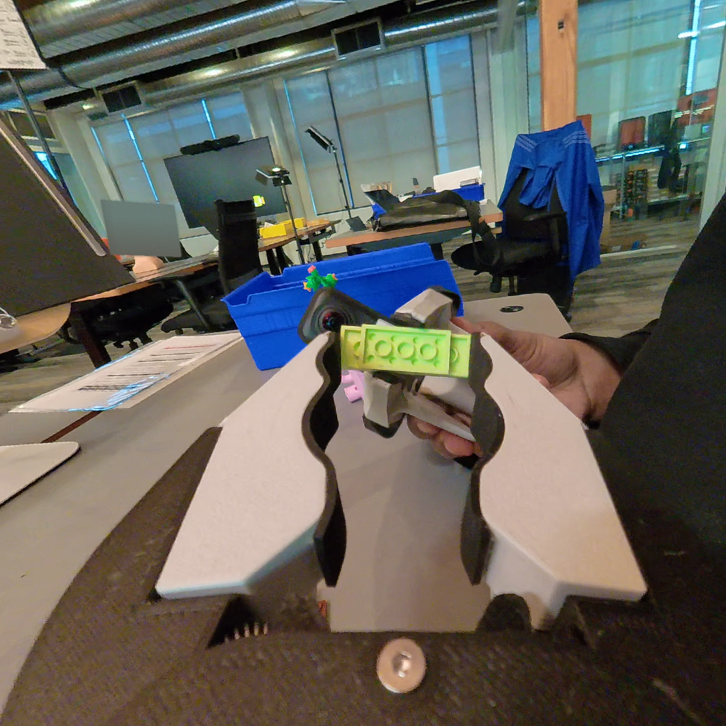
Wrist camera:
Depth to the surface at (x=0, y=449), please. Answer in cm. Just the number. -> 48.8
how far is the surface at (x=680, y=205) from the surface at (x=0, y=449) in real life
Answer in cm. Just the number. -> 589.7
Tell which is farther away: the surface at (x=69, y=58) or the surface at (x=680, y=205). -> surface at (x=69, y=58)
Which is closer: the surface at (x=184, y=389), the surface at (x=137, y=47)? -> surface at (x=184, y=389)
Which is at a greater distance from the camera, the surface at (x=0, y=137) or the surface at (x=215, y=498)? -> surface at (x=0, y=137)
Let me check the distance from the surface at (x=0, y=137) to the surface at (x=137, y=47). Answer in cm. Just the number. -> 567.5
